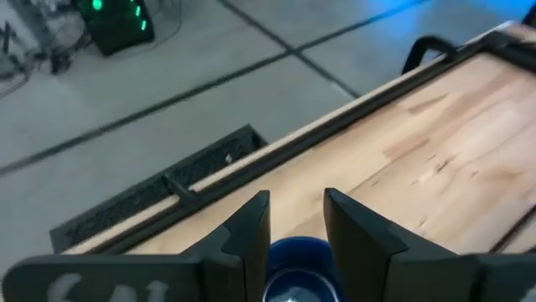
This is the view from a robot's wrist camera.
<question>Would you need to slide right to line up with the dark blue mug?</question>
<answer>Yes</answer>
<question>how far forward along the gripper's axis is the dark blue mug relative to the finger tips
Answer in centimetres.</question>
<answer>12.3</answer>
